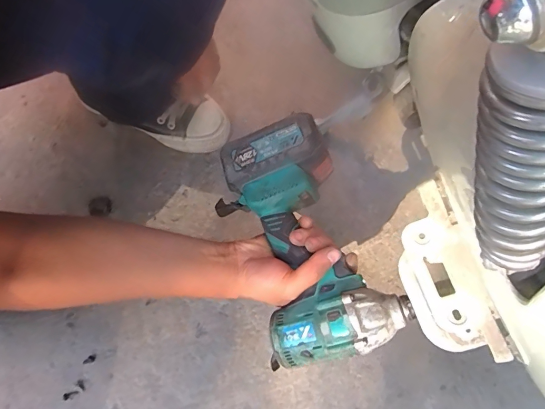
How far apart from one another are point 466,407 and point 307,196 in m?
0.325

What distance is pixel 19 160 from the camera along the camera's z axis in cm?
63.3

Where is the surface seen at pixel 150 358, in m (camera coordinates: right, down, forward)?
(-0.162, 0.203, 0.519)

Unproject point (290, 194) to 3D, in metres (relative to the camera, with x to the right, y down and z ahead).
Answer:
(0.020, -0.011, 0.412)

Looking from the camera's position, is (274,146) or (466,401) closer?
(274,146)

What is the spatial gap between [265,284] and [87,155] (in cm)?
40.4

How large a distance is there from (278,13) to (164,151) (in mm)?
327

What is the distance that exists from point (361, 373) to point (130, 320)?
31.5 centimetres

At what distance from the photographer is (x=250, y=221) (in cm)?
57.1

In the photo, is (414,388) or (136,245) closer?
(136,245)

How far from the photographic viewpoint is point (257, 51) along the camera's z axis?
66.8 cm

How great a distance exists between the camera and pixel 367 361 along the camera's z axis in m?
0.500

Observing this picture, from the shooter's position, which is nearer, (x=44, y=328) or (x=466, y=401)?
(x=466, y=401)

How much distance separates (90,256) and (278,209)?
0.190 m

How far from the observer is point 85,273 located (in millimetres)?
349

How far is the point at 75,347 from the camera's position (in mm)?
521

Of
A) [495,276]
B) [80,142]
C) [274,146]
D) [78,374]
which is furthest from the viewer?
[80,142]

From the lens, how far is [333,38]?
15.97 inches

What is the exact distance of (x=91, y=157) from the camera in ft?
2.023

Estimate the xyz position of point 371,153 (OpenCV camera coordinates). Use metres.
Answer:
(0.151, -0.078, 0.592)

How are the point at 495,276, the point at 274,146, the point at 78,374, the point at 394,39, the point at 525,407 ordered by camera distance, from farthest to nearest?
1. the point at 78,374
2. the point at 525,407
3. the point at 274,146
4. the point at 394,39
5. the point at 495,276

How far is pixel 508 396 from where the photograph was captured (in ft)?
1.548

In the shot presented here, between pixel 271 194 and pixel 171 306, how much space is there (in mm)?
241
